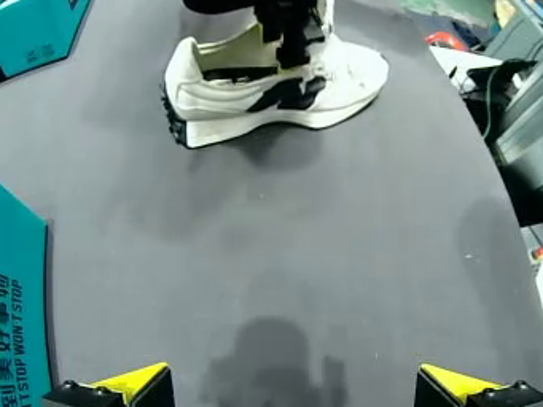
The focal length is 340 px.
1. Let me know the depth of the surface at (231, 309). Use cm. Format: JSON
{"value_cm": 31.4}
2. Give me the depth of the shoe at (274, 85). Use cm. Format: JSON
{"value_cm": 34.3}
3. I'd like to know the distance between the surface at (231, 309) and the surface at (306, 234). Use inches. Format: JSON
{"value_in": 4.4}
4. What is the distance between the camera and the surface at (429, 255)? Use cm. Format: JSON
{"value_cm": 35.9}
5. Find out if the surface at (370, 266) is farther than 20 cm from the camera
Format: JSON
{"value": true}
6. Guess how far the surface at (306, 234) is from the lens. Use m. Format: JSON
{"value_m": 0.355}
